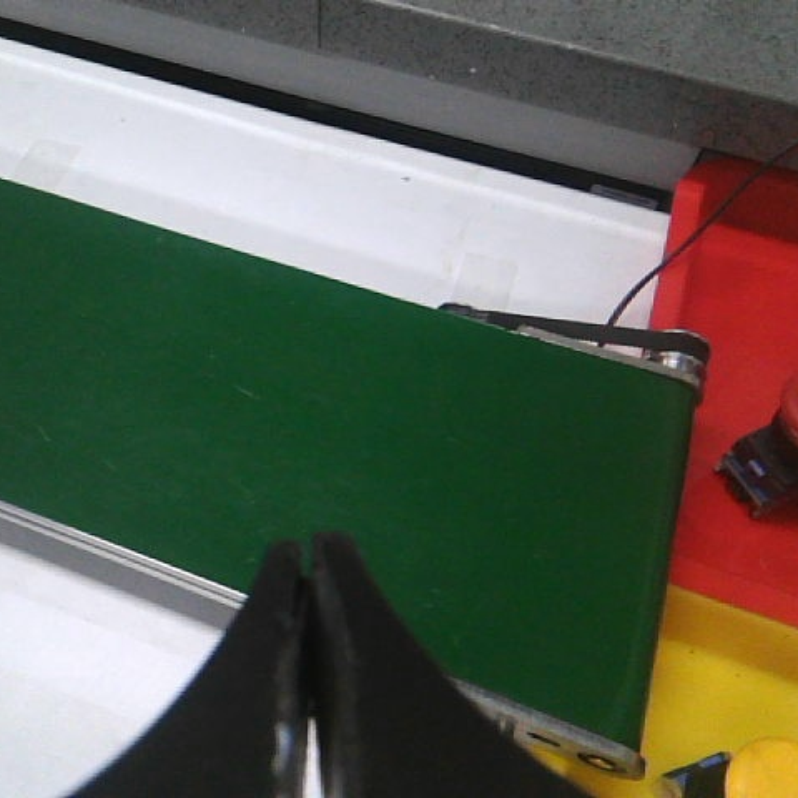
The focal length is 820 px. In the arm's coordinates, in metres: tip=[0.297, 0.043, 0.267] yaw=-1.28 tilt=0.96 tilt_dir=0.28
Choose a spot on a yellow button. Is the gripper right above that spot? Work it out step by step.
Yellow button: pixel (767, 768)
Spot straight below the gripper: below the image
Error right in the image ≈ 0.142 m
Error up in the image ≈ 0.006 m
Image right, in the arm's axes = (cos(yaw), sin(yaw)) = (cos(-1.28), sin(-1.28)) = (0.287, -0.958)
Image up, in the arm's axes = (-sin(yaw), cos(yaw)) = (0.958, 0.287)
Move = error right × image right + error up × image up = 0.142 × (0.287, -0.958) + 0.006 × (0.958, 0.287) = (0.047, -0.134) m
New position = tip + move = (0.297, 0.043) + (0.047, -0.134) = (0.344, -0.091) m
Distance to move = √(0.047² + (-0.134)²) = 0.142 m
Lined up (within 0.02 m)? 0.142 ≥ 0.02, so no
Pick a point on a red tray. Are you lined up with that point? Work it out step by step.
Red tray: pixel (757, 286)
Spot straight below the gripper: below the image
Error right in the image ≈ 0.243 m
Error up in the image ≈ 0.253 m
Image right, in the arm's axes = (cos(yaw), sin(yaw)) = (cos(-1.28), sin(-1.28)) = (0.287, -0.958)
Image up, in the arm's axes = (-sin(yaw), cos(yaw)) = (0.958, 0.287)
Move = error right × image right + error up × image up = 0.243 × (0.287, -0.958) + 0.253 × (0.958, 0.287) = (0.312, -0.160) m
New position = tip + move = (0.297, 0.043) + (0.312, -0.160) = (0.609, -0.117) m
Distance to move = √(0.312² + (-0.160)²) = 0.351 m
Lined up (within 0.02 m)? 0.351 ≥ 0.02, so no
